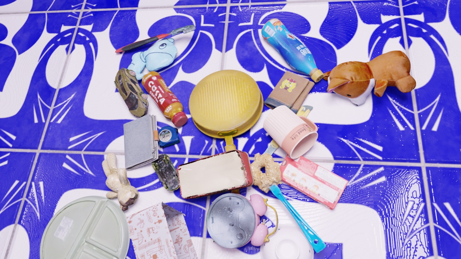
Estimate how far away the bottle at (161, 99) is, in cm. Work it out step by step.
Edge pixels: (147, 73), (183, 125)
Actual size ≈ 17.1 cm
Size in the image = √((183 - 147)² + (125 - 73)²) = 63 px
Focal length ≈ 330 px
Distance from the camera = focal length × actual size / size in the image = 330 × 17.1 / 63 = 89.6 cm
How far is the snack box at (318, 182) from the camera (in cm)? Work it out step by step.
Edge pixels: (281, 162), (341, 195)
Actual size ≈ 16.0 cm
Size in the image = √((341 - 281)² + (195 - 162)²) = 68 px
Distance from the camera = focal length × actual size / size in the image = 330 × 16.0 / 68 = 77.6 cm
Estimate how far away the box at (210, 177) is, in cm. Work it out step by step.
Edge pixels: (179, 182), (250, 166)
Actual size ≈ 16.8 cm
Size in the image = √((250 - 179)² + (182 - 166)²) = 73 px
Distance from the camera = focal length × actual size / size in the image = 330 × 16.8 / 73 = 75.9 cm
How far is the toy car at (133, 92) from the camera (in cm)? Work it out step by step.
Edge pixels: (119, 69), (144, 115)
Actual size ≈ 14.4 cm
Size in the image = √((144 - 119)² + (115 - 69)²) = 52 px
Distance from the camera = focal length × actual size / size in the image = 330 × 14.4 / 52 = 91.4 cm
